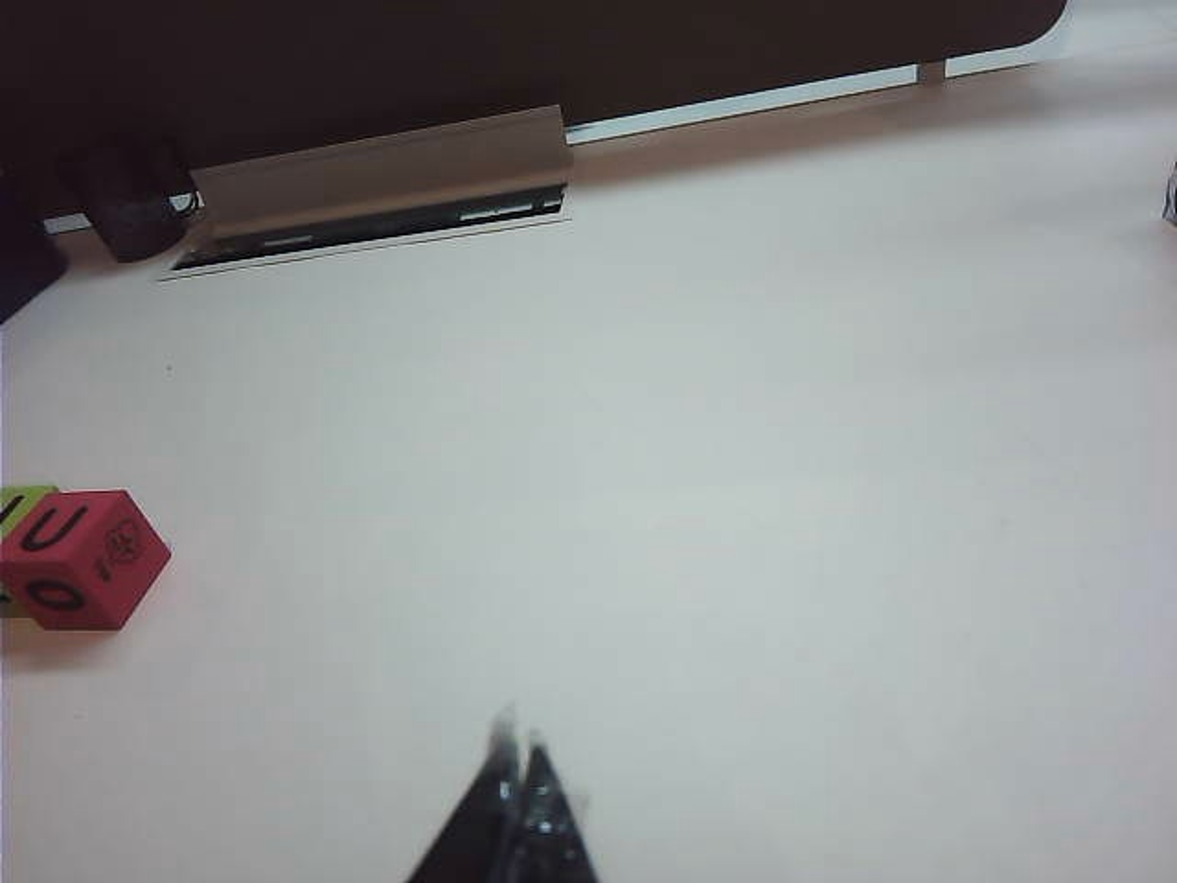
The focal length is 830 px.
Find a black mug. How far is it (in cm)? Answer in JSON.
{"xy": [124, 175], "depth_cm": 77.6}
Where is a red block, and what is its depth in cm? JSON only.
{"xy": [83, 560], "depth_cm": 40.9}
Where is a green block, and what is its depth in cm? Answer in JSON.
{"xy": [19, 501], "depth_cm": 44.8}
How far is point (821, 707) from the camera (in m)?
0.32
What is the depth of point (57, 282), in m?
0.81
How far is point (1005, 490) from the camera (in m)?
0.38
